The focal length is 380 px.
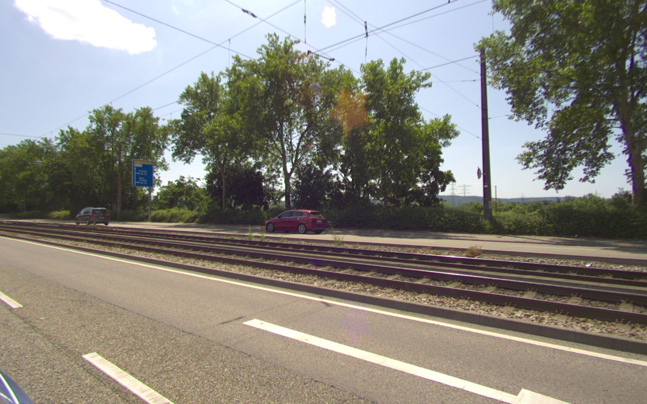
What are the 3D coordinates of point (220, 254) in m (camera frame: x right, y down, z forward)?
(-3.51, 1.74, 12.74)

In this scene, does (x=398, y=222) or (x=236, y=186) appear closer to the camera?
(x=398, y=222)

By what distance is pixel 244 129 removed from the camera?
28584 mm

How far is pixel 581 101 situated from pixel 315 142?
67.2 feet

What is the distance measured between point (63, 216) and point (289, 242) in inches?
2748

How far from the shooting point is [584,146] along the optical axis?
2123cm

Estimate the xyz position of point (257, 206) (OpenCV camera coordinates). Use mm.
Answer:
(-6893, 403, 39252)

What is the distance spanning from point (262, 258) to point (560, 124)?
20.0m

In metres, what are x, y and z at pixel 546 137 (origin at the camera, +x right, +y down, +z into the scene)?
(14.02, -3.94, 24.47)

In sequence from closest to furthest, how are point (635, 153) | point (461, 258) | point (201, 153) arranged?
point (461, 258)
point (635, 153)
point (201, 153)

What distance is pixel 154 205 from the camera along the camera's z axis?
56639 millimetres

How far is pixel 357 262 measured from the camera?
33.4 feet

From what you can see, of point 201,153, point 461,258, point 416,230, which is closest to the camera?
point 461,258

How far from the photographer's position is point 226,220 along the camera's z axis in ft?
125

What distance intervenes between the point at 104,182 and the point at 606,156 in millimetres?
58443

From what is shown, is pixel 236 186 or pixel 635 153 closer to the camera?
pixel 635 153

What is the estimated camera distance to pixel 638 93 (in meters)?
18.1

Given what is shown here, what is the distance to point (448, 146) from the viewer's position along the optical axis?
2895cm

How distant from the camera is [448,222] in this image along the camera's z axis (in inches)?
978

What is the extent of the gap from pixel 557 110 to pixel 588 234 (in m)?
7.23

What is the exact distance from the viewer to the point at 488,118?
23837 millimetres

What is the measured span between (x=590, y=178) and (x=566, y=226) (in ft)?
15.6

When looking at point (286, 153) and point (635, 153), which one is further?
point (286, 153)
